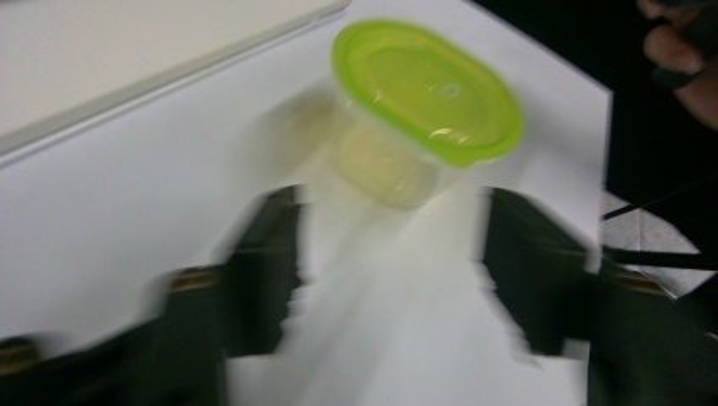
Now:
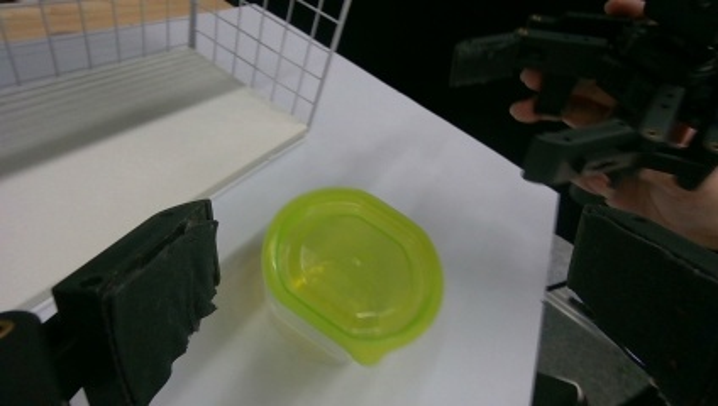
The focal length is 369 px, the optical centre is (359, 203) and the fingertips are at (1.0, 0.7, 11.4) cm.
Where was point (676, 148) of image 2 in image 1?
out of view
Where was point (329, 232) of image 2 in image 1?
[399, 62]
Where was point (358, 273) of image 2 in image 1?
[433, 98]
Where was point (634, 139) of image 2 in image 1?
out of view
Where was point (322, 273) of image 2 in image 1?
[398, 93]
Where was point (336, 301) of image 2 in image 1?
[415, 117]
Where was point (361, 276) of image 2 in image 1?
[437, 102]
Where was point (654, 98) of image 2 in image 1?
out of view
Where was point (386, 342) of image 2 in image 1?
[476, 152]
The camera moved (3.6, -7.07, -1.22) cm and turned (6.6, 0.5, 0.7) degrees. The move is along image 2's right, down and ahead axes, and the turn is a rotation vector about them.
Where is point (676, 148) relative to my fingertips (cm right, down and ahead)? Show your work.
In image 1: out of view, so can't triangulate
Depth by eye ≈ 15.3 cm
Right of the camera ≈ 13.3 cm
Down from the camera ≈ -2.3 cm
From the fingertips = (right, down, depth) − fingertips = (13.3, -2.3, 15.3) − (1.0, 0.7, 11.4) = (12.3, -3.0, 3.9) cm
Between the fingers? no
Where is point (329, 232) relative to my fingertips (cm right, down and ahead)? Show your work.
In image 1: (399, 62)
Lens distortion: small
Corrected for the turn = (399, 62) rotated by (-6.6, -0.5, -0.7) degrees = (393, 109)
Shift in y = 109 − 232 = -123 px
Pixels from centre = 109 − 203 = -94 px
Depth = (focal length × move down − pixels from centre × move ahead) ÷ shift = (369 × (-7.07) − (-94) × (-1.22)) ÷ (-123) = (-2608.83 − 114.68) ÷ (-123) = -2723.51 ÷ (-123) = 22.1 cm
Right of the camera = (x − centre x) × depth ÷ focal length = (329 − 359) × 22.1 ÷ 369 = -1.8 cm
Down from the camera = (y − centre y) × depth ÷ focal length = (232 − 203) × 22.1 ÷ 369 = 1.7 cm
From the fingertips = (right, down, depth) − fingertips = (-1.8, 1.7, 22.1) − (1.0, 0.7, 11.4) = (-2.8, 1.0, 10.7) cm
Between the fingers? no
